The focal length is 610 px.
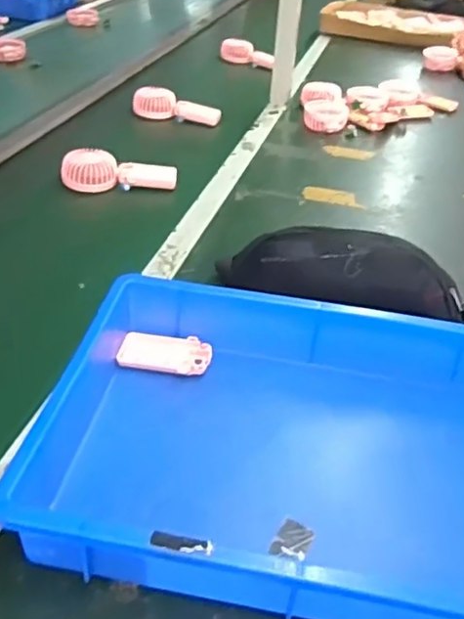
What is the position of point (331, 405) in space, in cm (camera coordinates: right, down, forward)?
(10.6, 9.9, 66.3)

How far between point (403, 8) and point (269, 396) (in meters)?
1.761

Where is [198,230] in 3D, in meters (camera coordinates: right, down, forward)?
(-0.047, -0.114, 0.866)

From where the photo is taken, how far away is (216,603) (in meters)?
0.483

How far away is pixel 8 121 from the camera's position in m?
1.584

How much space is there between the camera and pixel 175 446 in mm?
621

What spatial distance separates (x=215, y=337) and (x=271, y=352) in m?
0.062

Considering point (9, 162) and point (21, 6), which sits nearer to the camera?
point (9, 162)

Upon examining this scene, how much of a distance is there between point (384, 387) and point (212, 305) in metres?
0.201

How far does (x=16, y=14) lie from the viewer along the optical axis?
166.2 cm

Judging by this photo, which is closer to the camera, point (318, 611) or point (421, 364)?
point (318, 611)

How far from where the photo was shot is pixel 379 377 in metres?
0.660

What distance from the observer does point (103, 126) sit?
1171 mm

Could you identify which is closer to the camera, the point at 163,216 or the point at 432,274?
the point at 432,274

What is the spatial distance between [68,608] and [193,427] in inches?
7.93

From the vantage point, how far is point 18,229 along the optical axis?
3.117 feet

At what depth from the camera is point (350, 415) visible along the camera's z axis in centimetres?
66.0

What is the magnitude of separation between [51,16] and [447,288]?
151.5 centimetres

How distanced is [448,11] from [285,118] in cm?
105.8

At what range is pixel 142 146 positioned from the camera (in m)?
1.147

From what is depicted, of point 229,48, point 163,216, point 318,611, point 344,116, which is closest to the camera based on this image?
point 318,611

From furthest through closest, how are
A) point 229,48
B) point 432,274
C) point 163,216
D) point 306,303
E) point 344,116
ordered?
point 229,48
point 344,116
point 163,216
point 432,274
point 306,303

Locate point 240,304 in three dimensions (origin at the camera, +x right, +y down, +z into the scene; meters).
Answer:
(0.010, -0.007, 0.653)
